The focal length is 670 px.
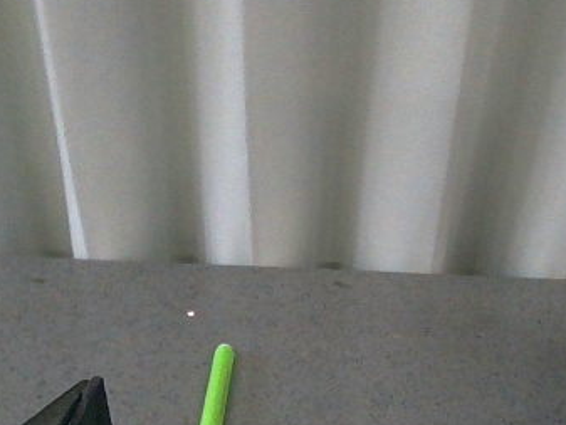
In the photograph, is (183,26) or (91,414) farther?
(183,26)

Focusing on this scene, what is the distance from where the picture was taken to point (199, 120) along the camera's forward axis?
61.7cm

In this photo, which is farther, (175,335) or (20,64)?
(20,64)

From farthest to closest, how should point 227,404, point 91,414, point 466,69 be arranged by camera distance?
point 466,69, point 227,404, point 91,414

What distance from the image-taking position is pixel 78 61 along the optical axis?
563 millimetres

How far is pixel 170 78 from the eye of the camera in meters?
0.607

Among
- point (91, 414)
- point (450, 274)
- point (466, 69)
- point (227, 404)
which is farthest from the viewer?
point (450, 274)

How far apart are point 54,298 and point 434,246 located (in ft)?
1.171

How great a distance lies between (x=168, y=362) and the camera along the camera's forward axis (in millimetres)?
528

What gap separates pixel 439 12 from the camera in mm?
534

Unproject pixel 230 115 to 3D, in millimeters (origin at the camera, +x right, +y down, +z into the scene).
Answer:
(-44, -82, 584)

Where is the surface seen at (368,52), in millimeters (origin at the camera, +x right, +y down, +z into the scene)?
(74, -135, 582)

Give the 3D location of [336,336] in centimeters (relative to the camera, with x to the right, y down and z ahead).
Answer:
(4.6, 10.6, 56.4)

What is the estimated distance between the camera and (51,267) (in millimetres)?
647

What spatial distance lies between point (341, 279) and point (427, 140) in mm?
157

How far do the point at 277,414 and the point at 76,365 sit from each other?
0.542 ft

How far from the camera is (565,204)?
620mm

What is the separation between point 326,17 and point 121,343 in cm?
31.5

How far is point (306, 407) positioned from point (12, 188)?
0.373 meters

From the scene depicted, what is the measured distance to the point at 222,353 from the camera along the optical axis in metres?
0.523

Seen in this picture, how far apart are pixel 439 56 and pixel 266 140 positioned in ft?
0.529

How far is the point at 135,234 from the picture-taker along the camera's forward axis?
0.666 meters

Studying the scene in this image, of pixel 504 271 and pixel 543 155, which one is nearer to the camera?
pixel 543 155
